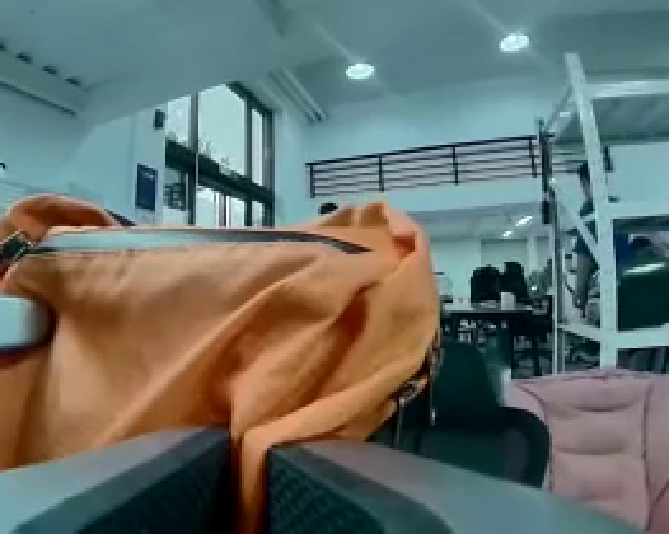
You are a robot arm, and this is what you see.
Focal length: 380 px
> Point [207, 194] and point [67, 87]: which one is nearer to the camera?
point [67, 87]
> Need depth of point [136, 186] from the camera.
3.33 m
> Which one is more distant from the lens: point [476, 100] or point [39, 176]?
point [476, 100]
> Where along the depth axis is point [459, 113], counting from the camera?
6.38 m
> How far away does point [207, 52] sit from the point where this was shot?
2.24 m
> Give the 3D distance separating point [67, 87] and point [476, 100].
6.19 m
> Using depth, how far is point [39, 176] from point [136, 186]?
1.06 m
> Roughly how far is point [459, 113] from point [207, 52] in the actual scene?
5.23 m
